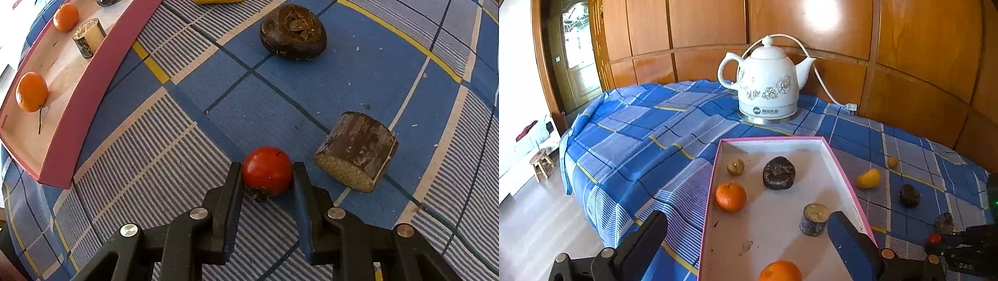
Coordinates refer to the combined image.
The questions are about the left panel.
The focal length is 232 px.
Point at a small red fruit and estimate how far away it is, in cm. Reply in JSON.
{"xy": [267, 173], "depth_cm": 10.6}
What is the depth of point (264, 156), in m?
0.110
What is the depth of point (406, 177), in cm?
11.5
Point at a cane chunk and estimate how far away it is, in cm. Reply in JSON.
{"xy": [355, 152], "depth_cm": 9.5}
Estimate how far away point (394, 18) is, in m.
0.172
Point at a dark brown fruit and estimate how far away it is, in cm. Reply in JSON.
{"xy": [293, 36], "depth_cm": 14.3}
